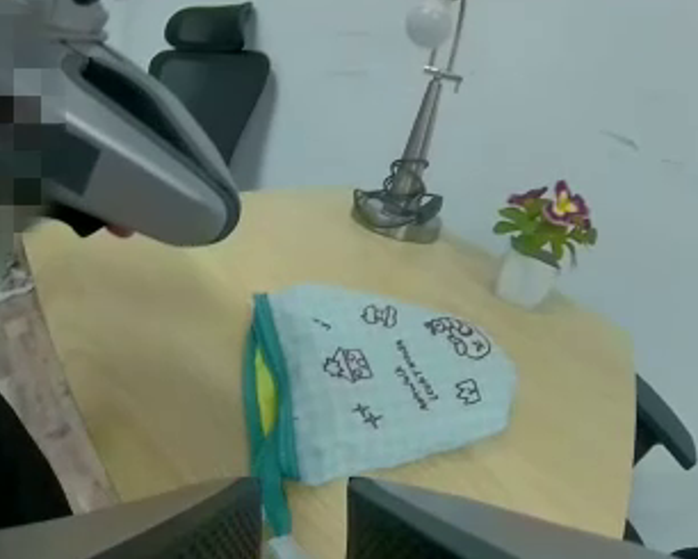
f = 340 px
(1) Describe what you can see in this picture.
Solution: A light blue zippered pouch with black doodles lies on a wooden table, with a metal lamp and a small potted flower behind it, an office chair in the background and grey robot parts in the foreground.
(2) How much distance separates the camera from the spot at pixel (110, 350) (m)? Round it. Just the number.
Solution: 0.21
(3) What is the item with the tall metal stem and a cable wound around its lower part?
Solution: A desk lamp
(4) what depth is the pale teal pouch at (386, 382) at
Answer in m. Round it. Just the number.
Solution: 0.20
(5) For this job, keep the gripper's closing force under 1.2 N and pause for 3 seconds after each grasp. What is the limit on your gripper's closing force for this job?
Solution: The closing force must stay under 1.2 N.
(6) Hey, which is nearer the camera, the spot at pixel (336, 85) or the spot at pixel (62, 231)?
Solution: spot at pixel (62, 231)
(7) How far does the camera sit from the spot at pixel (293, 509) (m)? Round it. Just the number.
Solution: 0.15
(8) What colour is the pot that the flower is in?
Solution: The pot is white.
